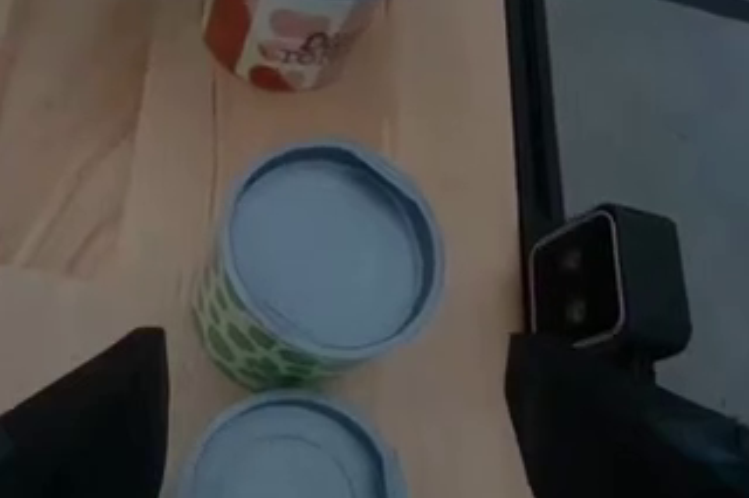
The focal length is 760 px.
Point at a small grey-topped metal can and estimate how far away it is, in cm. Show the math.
Location: (319, 291)
Endpoints: (263, 160), (357, 362)
Span in the image = √((357 - 263)² + (362 - 160)²) = 223 px
True span ≈ 6.2 cm
Depth = focal length · true span / span in the image = 760 · 6.2 / 223 = 21.1 cm
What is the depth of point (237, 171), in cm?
27.2
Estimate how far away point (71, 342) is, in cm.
23.4
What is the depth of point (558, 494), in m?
0.092
